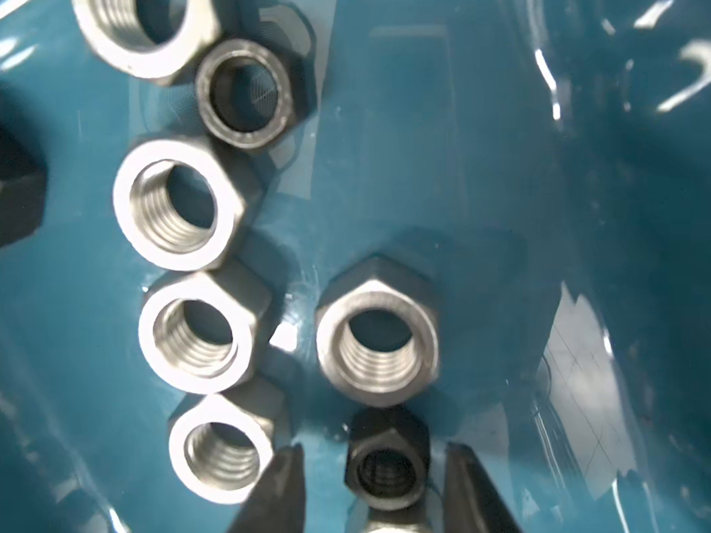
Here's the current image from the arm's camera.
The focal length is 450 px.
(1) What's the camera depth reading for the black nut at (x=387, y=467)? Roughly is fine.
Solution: It's about 10 centimetres away.
